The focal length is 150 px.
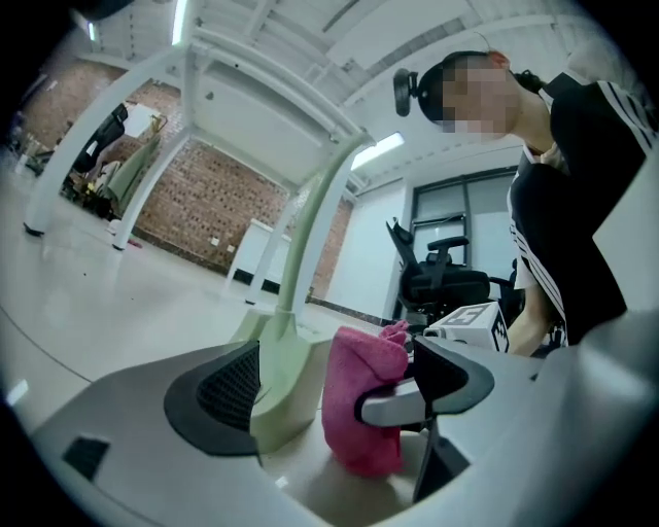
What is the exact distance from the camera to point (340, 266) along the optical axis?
3080 mm

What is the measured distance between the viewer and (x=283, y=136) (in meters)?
0.476

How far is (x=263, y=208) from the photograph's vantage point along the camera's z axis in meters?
2.282

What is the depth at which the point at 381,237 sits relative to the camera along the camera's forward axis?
2.570m

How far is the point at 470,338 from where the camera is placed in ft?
0.409

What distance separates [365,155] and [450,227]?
1.761 meters

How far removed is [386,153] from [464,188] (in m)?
1.504

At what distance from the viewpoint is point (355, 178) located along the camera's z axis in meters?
2.992

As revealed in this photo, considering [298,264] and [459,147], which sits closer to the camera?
[298,264]

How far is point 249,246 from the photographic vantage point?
1.783 meters

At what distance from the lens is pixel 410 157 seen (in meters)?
2.366

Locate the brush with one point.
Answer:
(278, 376)

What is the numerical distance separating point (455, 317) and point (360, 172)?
3.608m

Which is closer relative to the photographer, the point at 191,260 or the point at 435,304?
the point at 435,304

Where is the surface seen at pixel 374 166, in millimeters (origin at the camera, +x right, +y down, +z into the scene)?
(793, -2002, 2835)

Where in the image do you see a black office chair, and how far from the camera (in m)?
(443,273), 0.751 m

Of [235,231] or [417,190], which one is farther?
[417,190]

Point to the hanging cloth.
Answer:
[343, 402]

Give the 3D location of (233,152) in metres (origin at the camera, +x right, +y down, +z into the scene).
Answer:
(-0.558, -0.606, 0.651)

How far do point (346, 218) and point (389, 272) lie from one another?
5.791ft
